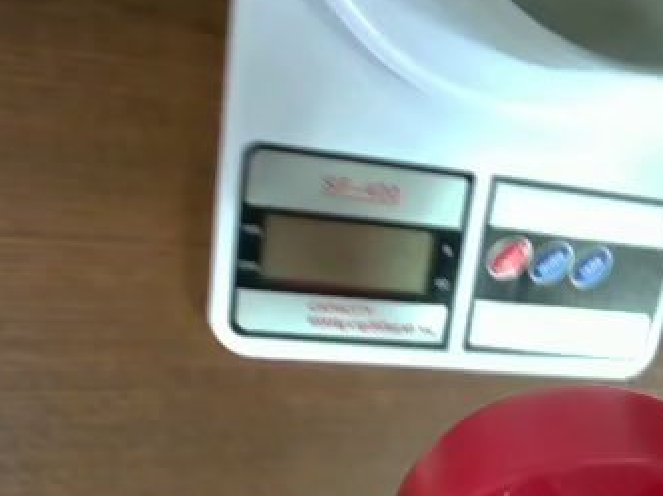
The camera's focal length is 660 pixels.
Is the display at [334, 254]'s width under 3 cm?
yes
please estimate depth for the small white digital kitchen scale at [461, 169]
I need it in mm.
Estimated at 196 mm.
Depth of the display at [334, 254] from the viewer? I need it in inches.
Roughly 7.6 in.
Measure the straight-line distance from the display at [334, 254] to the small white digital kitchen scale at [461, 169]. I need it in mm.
About 46 mm apart.
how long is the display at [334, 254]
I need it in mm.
Around 50 mm, longest side.
